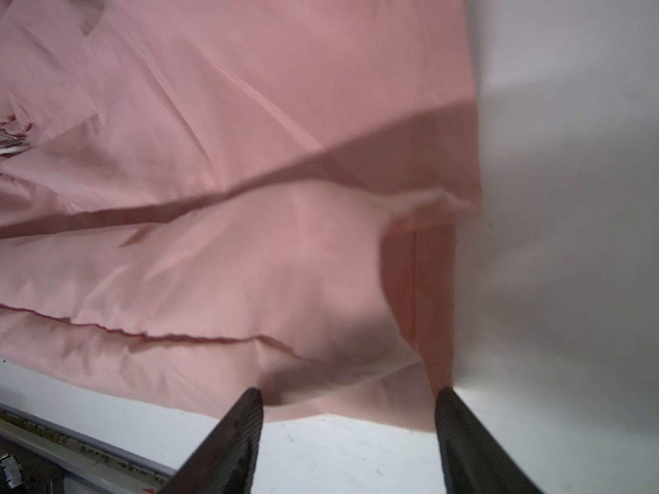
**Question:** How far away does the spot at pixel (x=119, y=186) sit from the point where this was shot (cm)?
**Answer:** ~20.8 centimeters

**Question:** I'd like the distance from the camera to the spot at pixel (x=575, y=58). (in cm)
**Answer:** ~10.3 centimeters

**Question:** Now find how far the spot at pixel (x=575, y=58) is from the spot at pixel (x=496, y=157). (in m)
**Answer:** ~0.044 meters

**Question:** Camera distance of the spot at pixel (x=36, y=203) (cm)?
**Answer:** ~26.9 centimeters

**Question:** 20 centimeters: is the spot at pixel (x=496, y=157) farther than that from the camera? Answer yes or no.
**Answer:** no

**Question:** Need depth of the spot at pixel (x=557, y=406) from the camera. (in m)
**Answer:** ~0.112 meters

